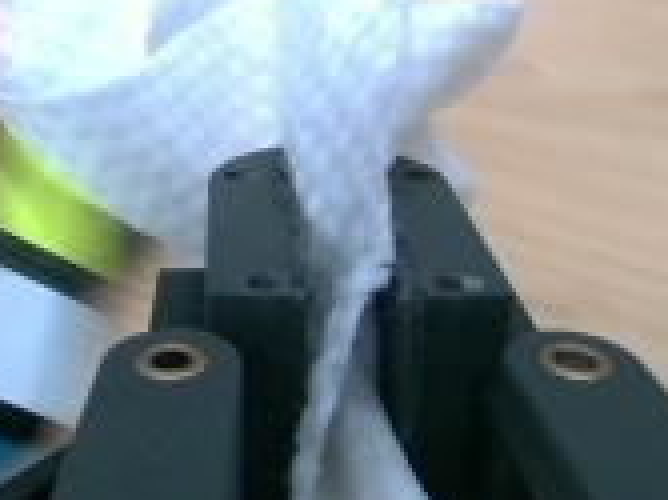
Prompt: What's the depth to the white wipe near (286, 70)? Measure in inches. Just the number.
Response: 4.4

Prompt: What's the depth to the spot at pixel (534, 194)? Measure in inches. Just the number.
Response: 10.4

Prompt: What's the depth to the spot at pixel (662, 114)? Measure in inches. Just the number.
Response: 11.0

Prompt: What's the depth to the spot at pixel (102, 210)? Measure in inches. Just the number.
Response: 5.0

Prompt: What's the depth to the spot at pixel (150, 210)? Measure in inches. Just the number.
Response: 5.0

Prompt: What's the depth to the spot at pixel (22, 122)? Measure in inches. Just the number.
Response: 4.4

